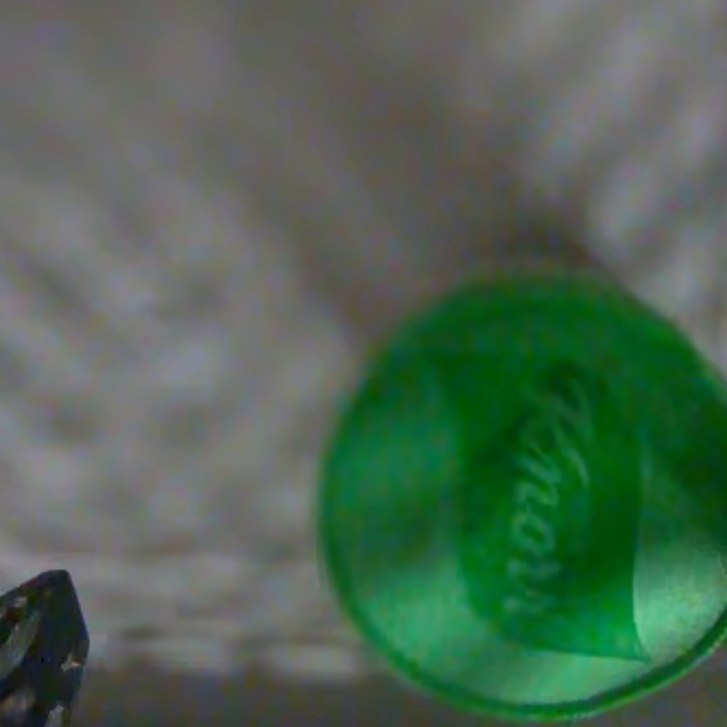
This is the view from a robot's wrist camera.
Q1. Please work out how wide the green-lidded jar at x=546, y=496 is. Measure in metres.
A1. 0.063

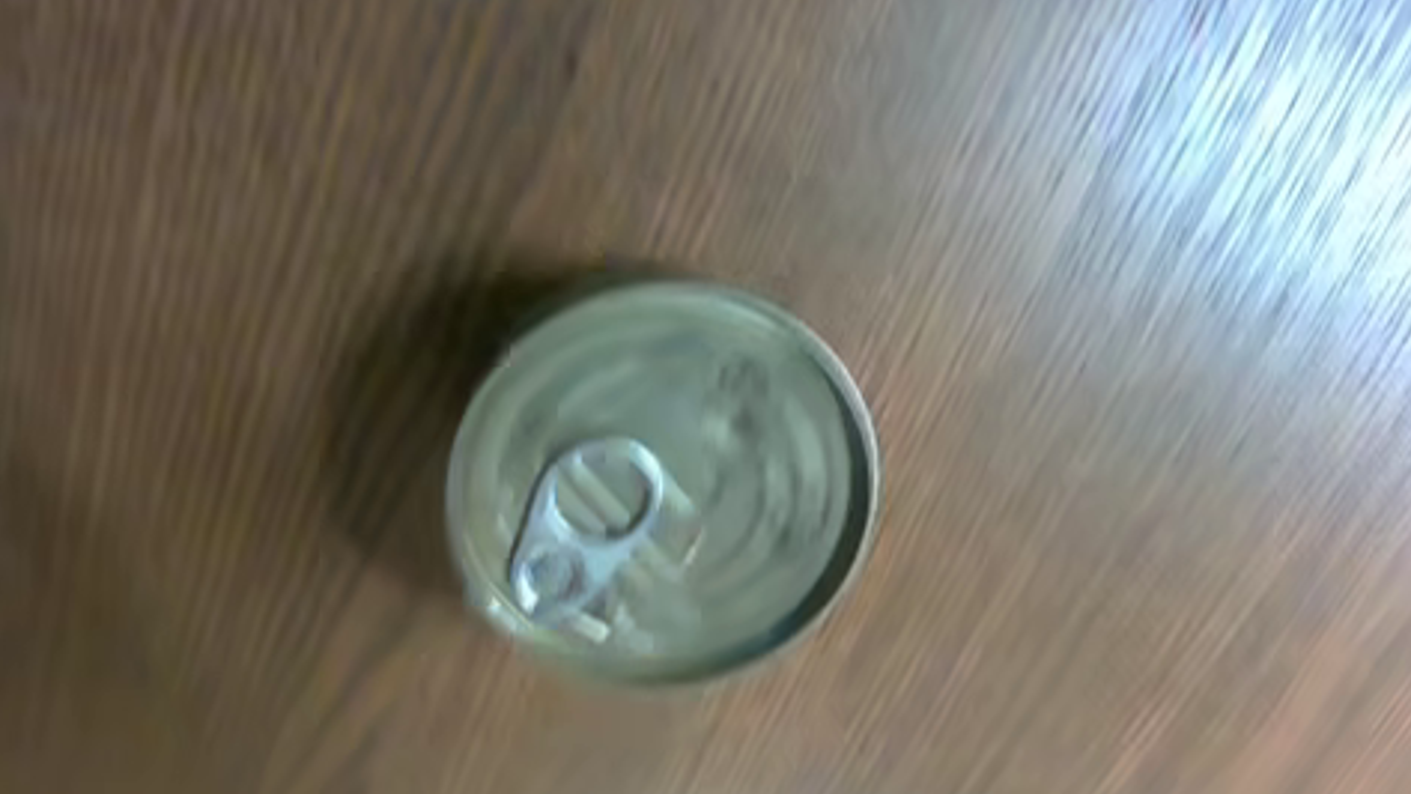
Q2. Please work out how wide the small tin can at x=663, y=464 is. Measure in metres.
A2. 0.075

